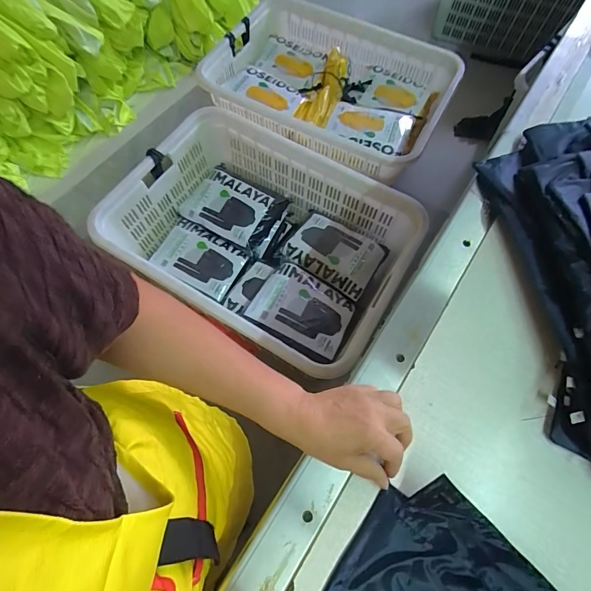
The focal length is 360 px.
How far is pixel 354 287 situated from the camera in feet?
3.667

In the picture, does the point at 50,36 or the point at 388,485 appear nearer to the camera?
the point at 388,485

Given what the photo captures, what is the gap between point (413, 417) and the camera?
0.394 meters

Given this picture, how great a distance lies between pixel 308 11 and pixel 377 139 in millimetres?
789

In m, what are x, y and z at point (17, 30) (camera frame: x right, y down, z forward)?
(-0.895, -0.853, 1.166)

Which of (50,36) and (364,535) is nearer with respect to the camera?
(364,535)

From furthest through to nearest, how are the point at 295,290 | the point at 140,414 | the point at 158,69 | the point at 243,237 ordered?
the point at 158,69 > the point at 243,237 > the point at 295,290 > the point at 140,414

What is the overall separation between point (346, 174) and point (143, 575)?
103.7 cm

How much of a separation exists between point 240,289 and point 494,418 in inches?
33.64

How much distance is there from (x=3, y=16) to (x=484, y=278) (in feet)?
5.396

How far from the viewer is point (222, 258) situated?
119.8cm

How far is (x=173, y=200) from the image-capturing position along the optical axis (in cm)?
120.3

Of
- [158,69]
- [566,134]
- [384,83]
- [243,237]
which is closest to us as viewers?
[566,134]

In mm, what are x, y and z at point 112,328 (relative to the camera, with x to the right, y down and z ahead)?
(-124, 23, 245)

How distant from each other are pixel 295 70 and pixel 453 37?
49.46 inches

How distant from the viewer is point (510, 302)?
0.443 meters

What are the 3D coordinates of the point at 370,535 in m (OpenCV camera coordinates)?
(0.072, 0.229, 0.345)

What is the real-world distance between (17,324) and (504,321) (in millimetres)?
468

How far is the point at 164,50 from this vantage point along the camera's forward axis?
65.37 inches

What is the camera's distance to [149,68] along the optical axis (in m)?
1.613

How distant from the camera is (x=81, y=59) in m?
1.369

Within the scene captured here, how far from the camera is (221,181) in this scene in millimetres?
1235

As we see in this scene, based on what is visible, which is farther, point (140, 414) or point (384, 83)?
point (384, 83)
